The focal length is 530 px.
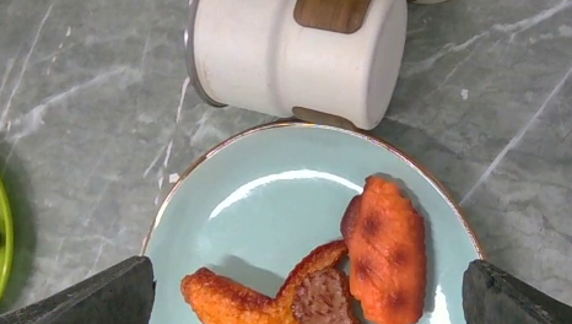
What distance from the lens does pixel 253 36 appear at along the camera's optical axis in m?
0.234

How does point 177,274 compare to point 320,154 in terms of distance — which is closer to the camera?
point 320,154

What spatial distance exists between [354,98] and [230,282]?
0.125 m

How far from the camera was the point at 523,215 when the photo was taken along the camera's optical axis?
250mm

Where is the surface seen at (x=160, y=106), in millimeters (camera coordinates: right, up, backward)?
(-77, 34, -341)

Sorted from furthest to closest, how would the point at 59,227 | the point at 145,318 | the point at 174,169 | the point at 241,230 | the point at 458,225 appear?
the point at 59,227
the point at 174,169
the point at 241,230
the point at 458,225
the point at 145,318

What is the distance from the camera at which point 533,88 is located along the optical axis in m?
0.251

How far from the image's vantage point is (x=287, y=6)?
231mm

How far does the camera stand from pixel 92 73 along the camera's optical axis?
0.364m

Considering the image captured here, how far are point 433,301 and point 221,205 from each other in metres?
0.128

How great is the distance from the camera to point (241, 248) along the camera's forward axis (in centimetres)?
30.2

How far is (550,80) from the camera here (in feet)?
0.813

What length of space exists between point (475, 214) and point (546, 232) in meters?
0.034

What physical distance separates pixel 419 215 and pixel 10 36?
0.316 m

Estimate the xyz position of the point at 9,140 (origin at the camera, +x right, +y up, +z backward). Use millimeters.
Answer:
(-195, 14, -394)

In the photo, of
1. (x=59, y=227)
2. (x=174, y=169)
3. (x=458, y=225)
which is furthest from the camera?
(x=59, y=227)

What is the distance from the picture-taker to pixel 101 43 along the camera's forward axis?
1.188 ft

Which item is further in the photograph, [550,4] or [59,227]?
[59,227]

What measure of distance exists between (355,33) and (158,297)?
19.2cm

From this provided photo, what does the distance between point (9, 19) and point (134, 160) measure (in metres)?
0.148

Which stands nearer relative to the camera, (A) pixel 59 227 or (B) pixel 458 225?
(B) pixel 458 225

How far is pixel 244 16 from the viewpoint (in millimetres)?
235

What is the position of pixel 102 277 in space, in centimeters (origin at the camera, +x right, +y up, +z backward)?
(-4.3, -2.7, -12.6)
